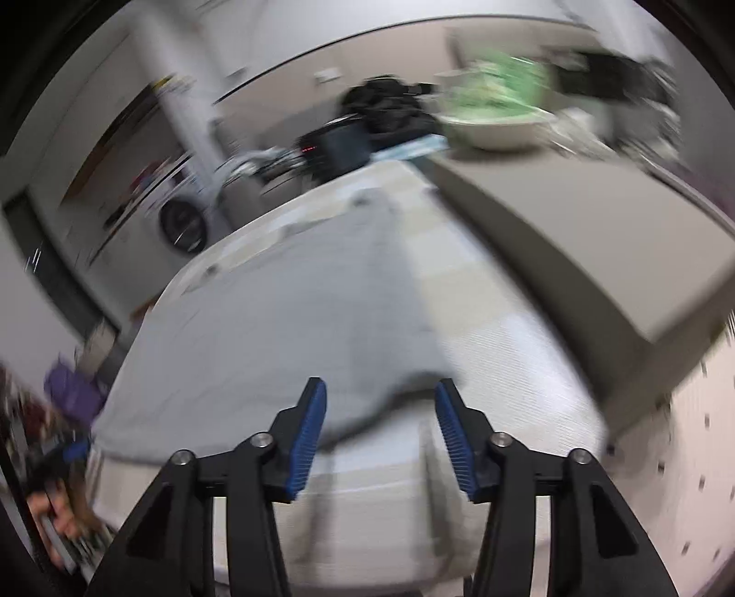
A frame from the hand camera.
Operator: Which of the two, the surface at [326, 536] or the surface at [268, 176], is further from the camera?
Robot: the surface at [268, 176]
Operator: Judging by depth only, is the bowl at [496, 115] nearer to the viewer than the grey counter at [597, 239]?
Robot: no
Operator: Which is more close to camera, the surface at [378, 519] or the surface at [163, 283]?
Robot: the surface at [378, 519]
